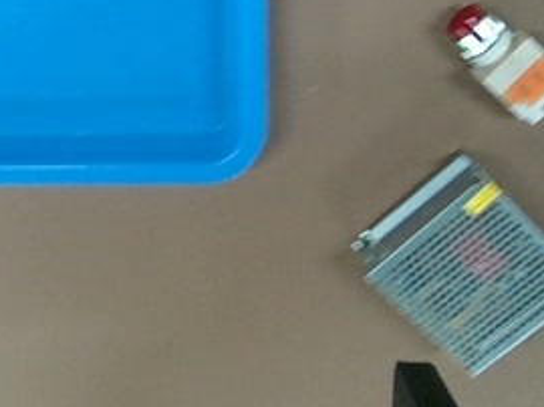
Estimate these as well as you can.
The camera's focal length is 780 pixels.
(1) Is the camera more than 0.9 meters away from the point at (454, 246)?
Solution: no
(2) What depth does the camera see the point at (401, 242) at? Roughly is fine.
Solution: 52 centimeters
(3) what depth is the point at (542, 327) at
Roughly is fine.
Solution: 59 centimeters
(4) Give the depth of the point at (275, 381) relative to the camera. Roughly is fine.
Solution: 60 centimeters
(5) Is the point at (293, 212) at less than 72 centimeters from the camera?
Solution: yes
